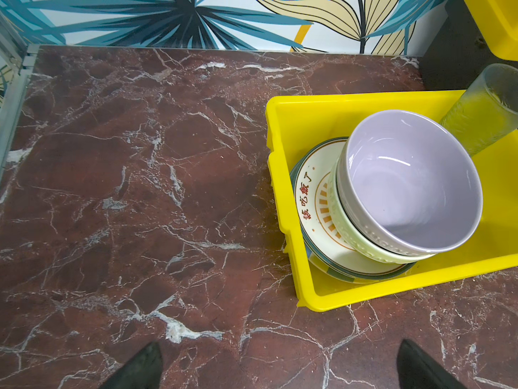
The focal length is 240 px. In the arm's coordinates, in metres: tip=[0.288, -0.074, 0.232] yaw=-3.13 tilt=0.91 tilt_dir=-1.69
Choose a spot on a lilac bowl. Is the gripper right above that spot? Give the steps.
Lilac bowl: pixel (413, 190)
Spot straight below the gripper: (247, 339)
Offset right in the image ~ 0.197 m
Offset up in the image ~ 0.160 m
Image right, in the arm's axes = (cos(yaw), sin(yaw)) = (cos(-3.13), sin(-3.13)) = (-1.000, -0.012)
Image up, in the arm's axes = (-sin(yaw), cos(yaw)) = (0.012, -1.000)
Move = offset right * image right + offset up * image up = 0.197 * (-1.000, -0.012) + 0.160 * (0.012, -1.000) = (-0.195, -0.162) m
Target = tip + move = (0.288, -0.074) + (-0.195, -0.162) = (0.093, -0.236) m
Length of the move = sqrt((-0.195)**2 + (-0.162)**2) = 0.254 m
Lined up (within 0.02 m)? 0.254 >= 0.02, so no
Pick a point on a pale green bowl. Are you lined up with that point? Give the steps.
Pale green bowl: pixel (355, 240)
Spot straight below the gripper: (247, 339)
Offset right in the image ~ 0.108 m
Offset up in the image ~ 0.092 m
Image right, in the arm's axes = (cos(yaw), sin(yaw)) = (cos(-3.13), sin(-3.13)) = (-1.000, -0.012)
Image up, in the arm's axes = (-sin(yaw), cos(yaw)) = (0.012, -1.000)
Move = offset right * image right + offset up * image up = 0.108 * (-1.000, -0.012) + 0.092 * (0.012, -1.000) = (-0.107, -0.093) m
Target = tip + move = (0.288, -0.074) + (-0.107, -0.093) = (0.181, -0.167) m
Length of the move = sqrt((-0.107)**2 + (-0.093)**2) = 0.142 m
Lined up (within 0.02 m)? 0.142 >= 0.02, so no
